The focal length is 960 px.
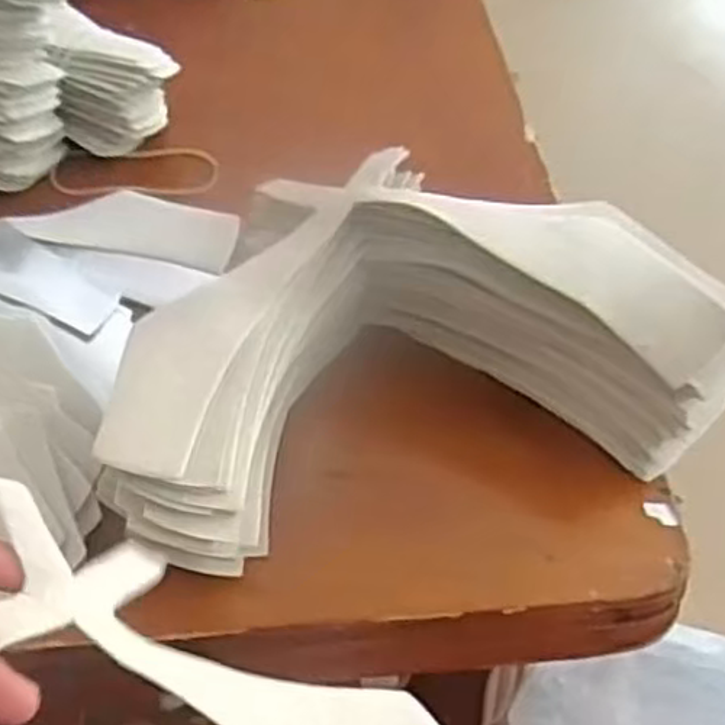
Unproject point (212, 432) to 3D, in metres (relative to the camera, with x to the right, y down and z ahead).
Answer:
(-0.064, 0.030, 0.398)

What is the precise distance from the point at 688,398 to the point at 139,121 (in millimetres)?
347

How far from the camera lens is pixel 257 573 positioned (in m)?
0.447

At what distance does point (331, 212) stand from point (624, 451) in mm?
190

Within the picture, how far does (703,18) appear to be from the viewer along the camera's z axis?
157.9 centimetres

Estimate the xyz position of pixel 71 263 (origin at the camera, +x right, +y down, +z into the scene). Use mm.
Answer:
(-164, -56, 530)

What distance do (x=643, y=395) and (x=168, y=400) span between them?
0.750ft

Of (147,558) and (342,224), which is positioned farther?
(342,224)

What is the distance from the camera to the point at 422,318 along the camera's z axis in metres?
0.516

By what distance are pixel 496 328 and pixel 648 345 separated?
0.072m

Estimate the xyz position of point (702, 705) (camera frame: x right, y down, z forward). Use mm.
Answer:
(230, 239, 691)

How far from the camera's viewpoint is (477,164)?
0.633 meters

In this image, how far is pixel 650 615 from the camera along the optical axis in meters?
0.490

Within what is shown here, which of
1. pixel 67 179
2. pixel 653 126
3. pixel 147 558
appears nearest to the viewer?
pixel 147 558

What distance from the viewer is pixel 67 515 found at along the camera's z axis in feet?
1.383

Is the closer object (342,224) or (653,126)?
(342,224)

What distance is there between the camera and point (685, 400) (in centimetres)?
48.6

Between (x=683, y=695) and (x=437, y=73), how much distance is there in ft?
1.515

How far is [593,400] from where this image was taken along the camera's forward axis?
508 millimetres

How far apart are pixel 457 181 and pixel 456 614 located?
0.933 feet

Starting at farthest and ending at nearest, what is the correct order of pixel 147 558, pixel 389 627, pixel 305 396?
1. pixel 305 396
2. pixel 389 627
3. pixel 147 558

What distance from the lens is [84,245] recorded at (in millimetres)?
541

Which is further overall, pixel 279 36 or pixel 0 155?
pixel 279 36
